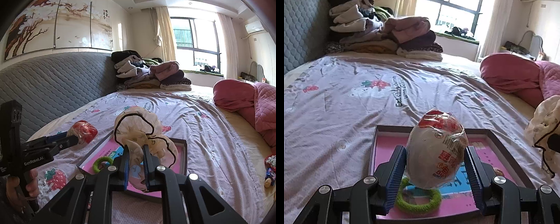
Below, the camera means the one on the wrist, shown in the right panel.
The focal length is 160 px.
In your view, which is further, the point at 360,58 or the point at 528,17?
the point at 528,17

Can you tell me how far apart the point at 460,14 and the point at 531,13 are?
1637 millimetres

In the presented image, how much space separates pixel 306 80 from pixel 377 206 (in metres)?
0.667

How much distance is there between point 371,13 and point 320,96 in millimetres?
1118

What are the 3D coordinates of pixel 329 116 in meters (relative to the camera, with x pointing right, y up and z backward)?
(-0.253, -0.014, -0.380)

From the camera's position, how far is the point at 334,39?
3.488ft

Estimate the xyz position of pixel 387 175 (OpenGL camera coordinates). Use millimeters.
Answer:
(-21, -36, -85)

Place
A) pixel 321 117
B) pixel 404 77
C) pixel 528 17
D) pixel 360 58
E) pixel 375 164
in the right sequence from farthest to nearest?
pixel 528 17, pixel 360 58, pixel 404 77, pixel 321 117, pixel 375 164

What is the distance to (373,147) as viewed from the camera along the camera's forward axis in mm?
300

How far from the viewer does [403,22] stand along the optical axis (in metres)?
1.099

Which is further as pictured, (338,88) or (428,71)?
(428,71)

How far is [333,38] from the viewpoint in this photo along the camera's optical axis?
106.1 centimetres

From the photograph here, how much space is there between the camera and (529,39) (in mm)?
2614

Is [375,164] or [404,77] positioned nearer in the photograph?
[375,164]

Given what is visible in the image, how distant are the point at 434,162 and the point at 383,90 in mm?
500

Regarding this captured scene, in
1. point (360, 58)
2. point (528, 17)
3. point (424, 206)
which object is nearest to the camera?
point (424, 206)

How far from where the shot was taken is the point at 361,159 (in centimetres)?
29.5

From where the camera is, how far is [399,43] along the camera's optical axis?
116.1 centimetres

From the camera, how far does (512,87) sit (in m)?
0.814

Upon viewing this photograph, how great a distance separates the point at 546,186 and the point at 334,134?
0.384 meters

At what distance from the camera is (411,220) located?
0.581 feet

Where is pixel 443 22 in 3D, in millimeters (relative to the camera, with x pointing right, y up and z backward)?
(432, 1997, -3108)

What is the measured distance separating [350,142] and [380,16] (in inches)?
59.12
